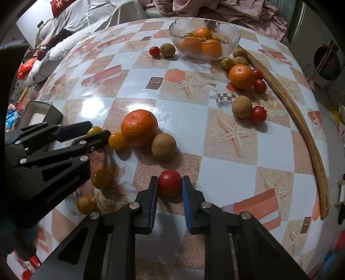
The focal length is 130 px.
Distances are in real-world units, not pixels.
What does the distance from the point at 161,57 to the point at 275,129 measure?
0.214 m

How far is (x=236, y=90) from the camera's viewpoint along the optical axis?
0.156 meters

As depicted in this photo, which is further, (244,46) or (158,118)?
(244,46)

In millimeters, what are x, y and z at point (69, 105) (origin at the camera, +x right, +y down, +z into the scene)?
(-192, -80, 191)

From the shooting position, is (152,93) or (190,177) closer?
(190,177)

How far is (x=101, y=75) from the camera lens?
202 millimetres

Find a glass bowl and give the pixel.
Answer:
(233, 39)

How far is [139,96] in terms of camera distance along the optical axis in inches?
6.67

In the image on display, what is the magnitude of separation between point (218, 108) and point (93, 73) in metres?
0.244

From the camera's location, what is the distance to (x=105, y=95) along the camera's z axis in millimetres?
180

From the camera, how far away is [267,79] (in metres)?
0.149

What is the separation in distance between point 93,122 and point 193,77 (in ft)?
0.517

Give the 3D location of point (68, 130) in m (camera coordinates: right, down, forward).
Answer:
(-0.117, -0.019, 0.121)

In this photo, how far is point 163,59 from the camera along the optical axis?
191 millimetres

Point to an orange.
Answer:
(241, 74)

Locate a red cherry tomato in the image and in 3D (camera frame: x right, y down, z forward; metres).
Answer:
(170, 183), at (0.001, 0.031, 0.112)

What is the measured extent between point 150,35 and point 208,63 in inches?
7.11

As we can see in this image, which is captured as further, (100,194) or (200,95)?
(200,95)

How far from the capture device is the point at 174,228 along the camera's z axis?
0.114 meters

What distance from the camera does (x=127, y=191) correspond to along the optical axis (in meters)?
0.131

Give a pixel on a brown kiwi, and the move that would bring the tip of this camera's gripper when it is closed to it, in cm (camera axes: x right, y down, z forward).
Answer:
[163,145], offset (-0.6, -3.7, -0.8)

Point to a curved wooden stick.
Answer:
(301, 127)
